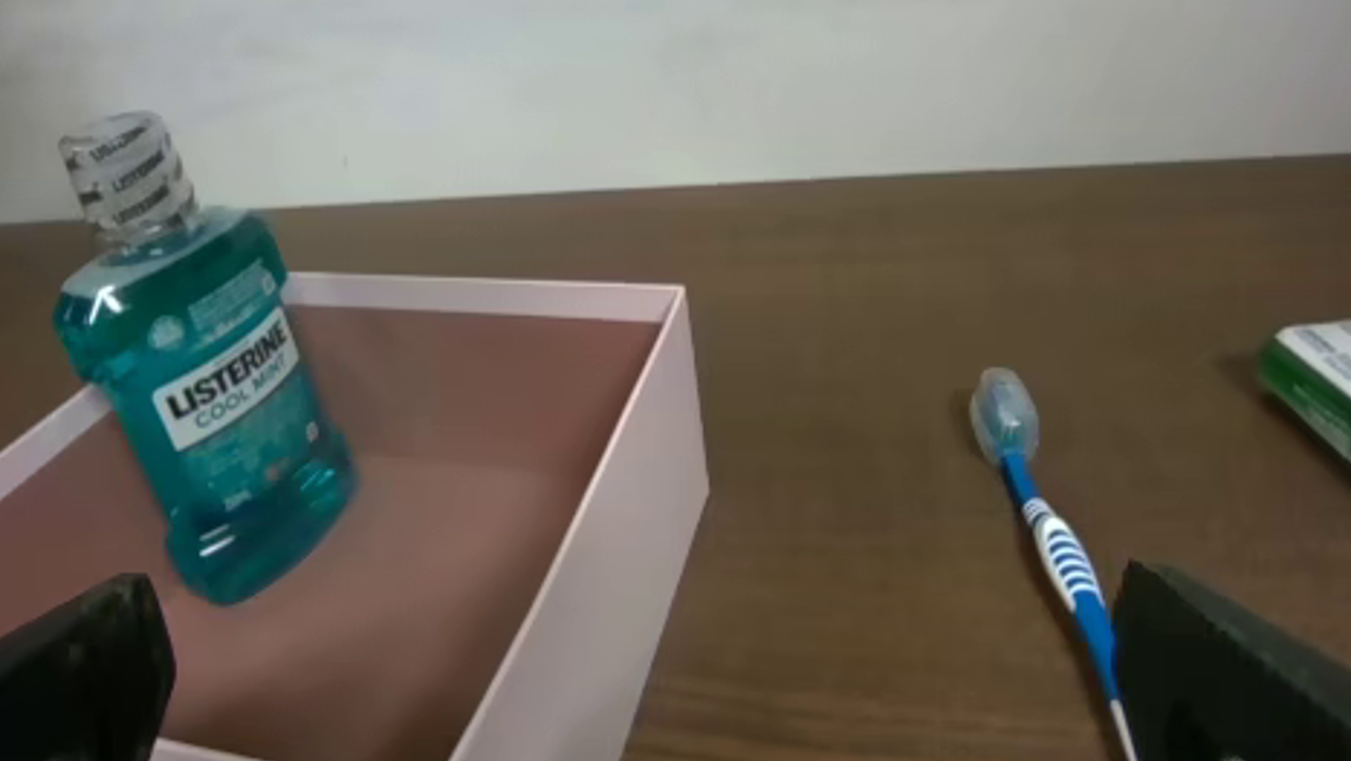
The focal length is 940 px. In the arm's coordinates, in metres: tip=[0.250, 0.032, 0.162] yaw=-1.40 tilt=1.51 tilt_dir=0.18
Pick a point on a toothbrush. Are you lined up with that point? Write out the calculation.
Toothbrush: pixel (1045, 530)
Where the gripper would land if lowered straight down: below the picture
Offset right in the picture ≈ 0.122 m
Offset up in the picture ≈ 0.168 m
Picture right, in the arm's axes = (cos(yaw), sin(yaw)) = (cos(-1.40), sin(-1.40)) = (0.170, -0.985)
Picture up, in the arm's axes = (-sin(yaw), cos(yaw)) = (0.985, 0.170)
Move = offset right × picture right + offset up × picture up = 0.122 × (0.170, -0.985) + 0.168 × (0.985, 0.170) = (0.186, -0.092) m
Target = tip + move = (0.250, 0.032) + (0.186, -0.092) = (0.436, -0.060) m
Length of the move = √(0.186² + (-0.092)²) = 0.208 m
Lined up (within 0.02 m)? 0.208 ≥ 0.02, so no
